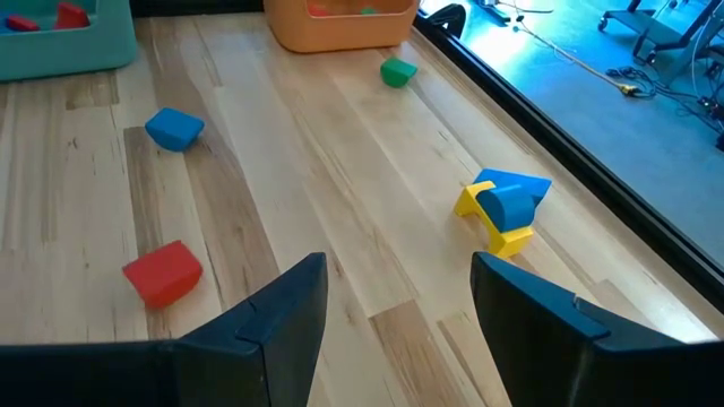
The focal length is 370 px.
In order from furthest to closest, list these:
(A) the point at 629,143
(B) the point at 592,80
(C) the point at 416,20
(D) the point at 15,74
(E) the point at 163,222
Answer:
(B) the point at 592,80 > (A) the point at 629,143 > (C) the point at 416,20 > (D) the point at 15,74 > (E) the point at 163,222

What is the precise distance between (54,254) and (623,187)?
1.571 feet

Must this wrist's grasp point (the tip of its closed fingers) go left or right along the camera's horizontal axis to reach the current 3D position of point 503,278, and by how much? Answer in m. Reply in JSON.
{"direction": "right", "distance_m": 0.021}

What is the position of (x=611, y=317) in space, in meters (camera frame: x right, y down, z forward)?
(0.044, 0.021, 0.067)

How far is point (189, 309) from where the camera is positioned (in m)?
0.239

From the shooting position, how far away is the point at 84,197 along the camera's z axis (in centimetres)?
28.0

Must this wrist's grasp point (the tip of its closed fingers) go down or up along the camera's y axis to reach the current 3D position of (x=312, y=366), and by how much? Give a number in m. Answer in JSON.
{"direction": "down", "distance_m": 0.021}

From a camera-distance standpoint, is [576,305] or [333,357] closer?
[576,305]

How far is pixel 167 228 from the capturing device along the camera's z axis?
0.274 m

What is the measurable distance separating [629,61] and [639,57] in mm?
172

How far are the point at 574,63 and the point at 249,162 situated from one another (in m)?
2.808

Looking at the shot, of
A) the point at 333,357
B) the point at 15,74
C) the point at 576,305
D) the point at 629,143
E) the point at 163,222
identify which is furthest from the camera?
the point at 629,143

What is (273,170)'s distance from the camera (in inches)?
12.93

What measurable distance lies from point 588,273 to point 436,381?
0.557ft

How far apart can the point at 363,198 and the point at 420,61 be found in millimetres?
266

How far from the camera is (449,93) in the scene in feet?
1.500

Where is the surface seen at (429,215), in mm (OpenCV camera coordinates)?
(52, 10, 323)

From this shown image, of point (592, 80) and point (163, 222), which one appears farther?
point (592, 80)

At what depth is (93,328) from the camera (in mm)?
222

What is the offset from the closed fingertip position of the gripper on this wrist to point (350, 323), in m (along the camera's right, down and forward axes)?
(-0.024, 0.062, 0.140)

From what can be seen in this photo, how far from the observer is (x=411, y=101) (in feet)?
1.420

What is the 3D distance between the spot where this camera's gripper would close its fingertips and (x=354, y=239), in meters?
0.187

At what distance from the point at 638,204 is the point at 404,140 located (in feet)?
0.763

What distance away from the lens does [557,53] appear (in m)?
2.580

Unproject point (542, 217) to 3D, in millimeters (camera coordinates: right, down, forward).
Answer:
(161, 12, 342)

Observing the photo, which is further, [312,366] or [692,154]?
[692,154]

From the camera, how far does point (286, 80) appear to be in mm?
422
